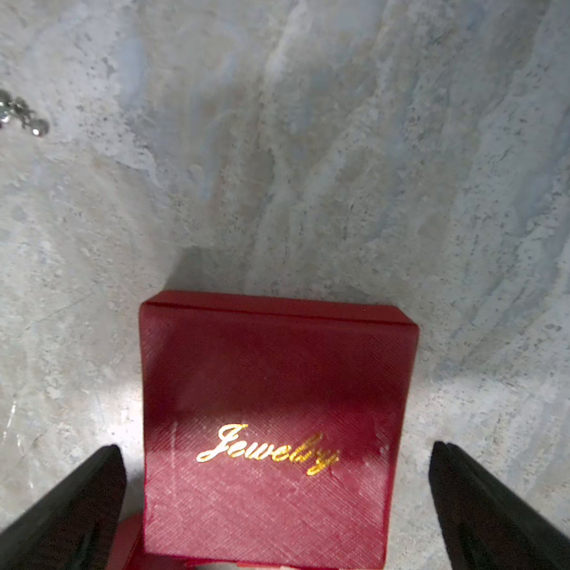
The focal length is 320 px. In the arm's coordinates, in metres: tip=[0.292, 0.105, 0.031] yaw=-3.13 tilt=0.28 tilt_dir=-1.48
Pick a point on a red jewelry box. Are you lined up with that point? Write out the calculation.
Red jewelry box: pixel (277, 381)
Where the gripper would land: (272, 464)
Error right in the picture ~ 0.001 m
Error up in the picture ~ 0.025 m
Picture right, in the arm's axes = (cos(yaw), sin(yaw)) = (cos(-3.13), sin(-3.13)) = (-1.000, -0.012)
Picture up, in the arm's axes = (-sin(yaw), cos(yaw)) = (0.012, -1.000)
Move = error right * picture right + error up * picture up = 0.001 * (-1.000, -0.012) + 0.025 * (0.012, -1.000) = (-0.001, -0.025) m
Target = tip + move = (0.292, 0.105) + (-0.001, -0.025) = (0.291, 0.080) m
Distance to move = sqrt((-0.001)**2 + (-0.025)**2) = 0.025 m
Lined up (within 0.02 m)? 0.025 >= 0.02, so no
